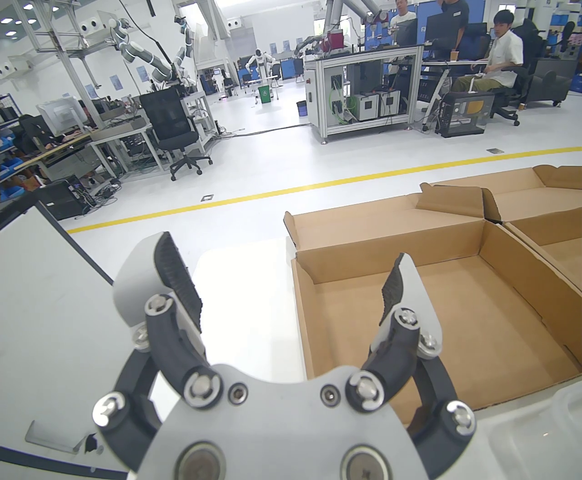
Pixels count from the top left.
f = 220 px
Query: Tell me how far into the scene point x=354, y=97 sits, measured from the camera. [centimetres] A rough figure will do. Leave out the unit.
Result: 274
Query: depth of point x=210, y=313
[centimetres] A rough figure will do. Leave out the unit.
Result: 37
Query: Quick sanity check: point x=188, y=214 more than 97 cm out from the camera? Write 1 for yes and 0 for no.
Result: 1
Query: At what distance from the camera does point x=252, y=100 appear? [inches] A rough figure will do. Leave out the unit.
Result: 217
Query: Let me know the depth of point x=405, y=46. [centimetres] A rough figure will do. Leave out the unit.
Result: 229
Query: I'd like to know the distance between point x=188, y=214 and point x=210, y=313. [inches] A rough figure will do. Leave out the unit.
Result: 75
